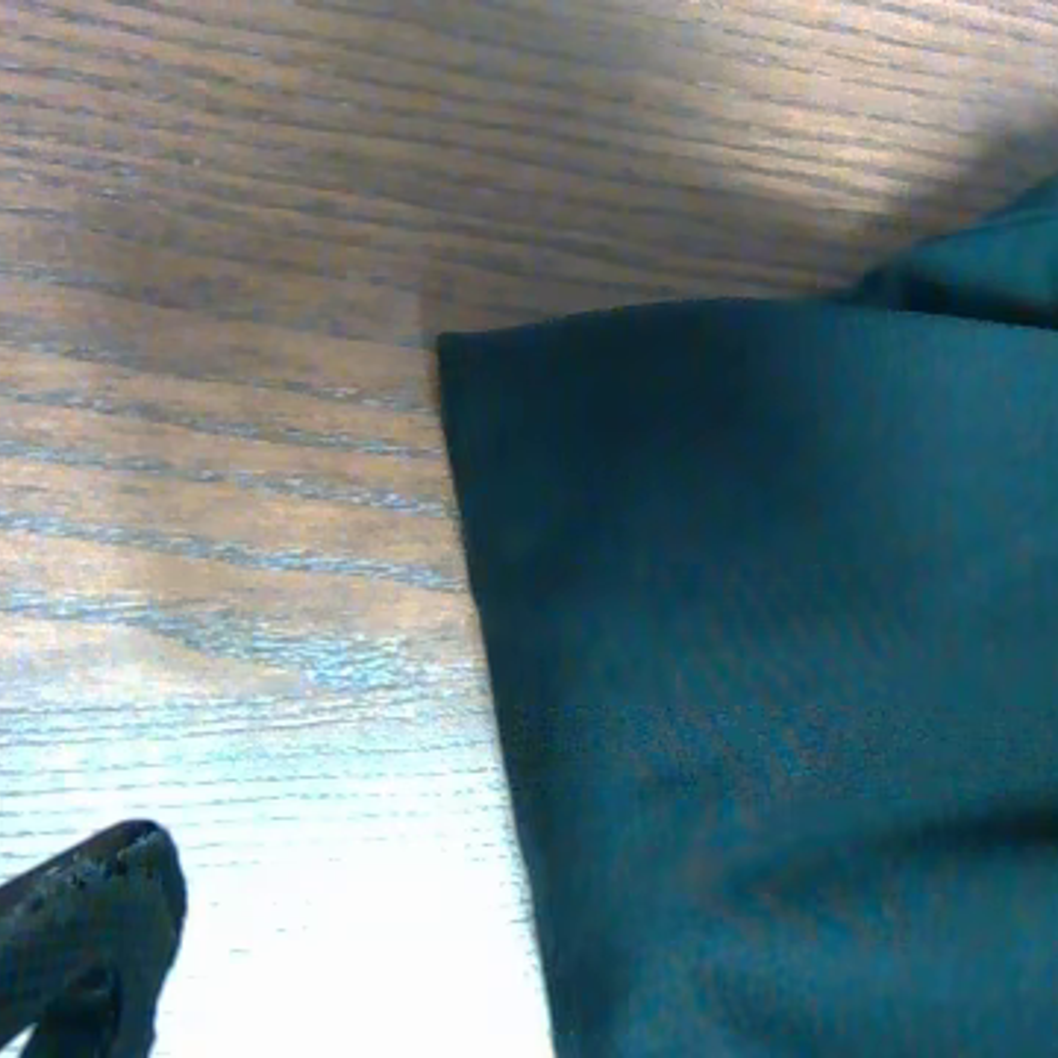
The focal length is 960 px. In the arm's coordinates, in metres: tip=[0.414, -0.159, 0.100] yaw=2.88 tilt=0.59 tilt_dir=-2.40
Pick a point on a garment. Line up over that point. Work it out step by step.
Garment: at (933, 601)
Going straight down, the gripper lands at: (451, 709)
Error right in the picture ≈ 0.107 m
Error up in the picture ≈ 0.022 m
Picture right, in the arm's axes = (cos(yaw), sin(yaw)) = (cos(2.88), sin(2.88)) = (-0.966, 0.259)
Picture up, in the arm's axes = (-sin(yaw), cos(yaw)) = (-0.259, -0.966)
Move = error right × picture right + error up × picture up = 0.107 × (-0.966, 0.259) + 0.022 × (-0.259, -0.966) = (-0.109, 0.006) m
Target = tip + move = (0.414, -0.159) + (-0.109, 0.006) = (0.305, -0.153) m
Length of the move = √((-0.109)² + 0.006²) = 0.109 m
Lined up before moving (within 0.02 m)? 0.109 ≥ 0.02, so no
